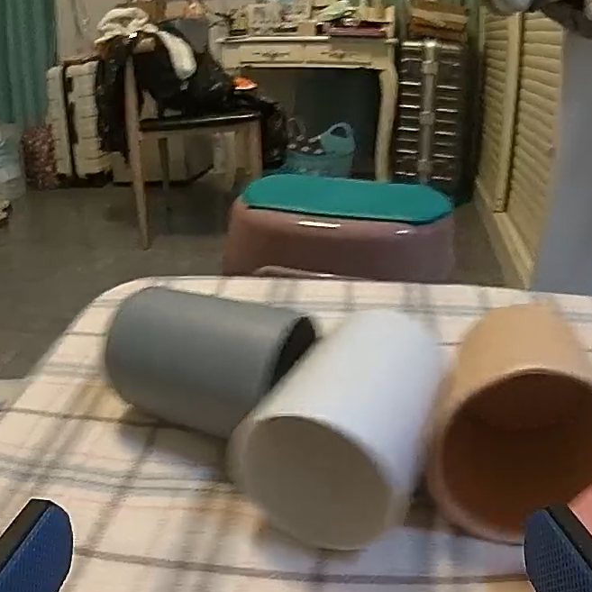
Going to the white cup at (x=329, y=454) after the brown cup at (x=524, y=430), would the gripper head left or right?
Left
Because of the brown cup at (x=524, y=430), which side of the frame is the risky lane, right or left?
Right
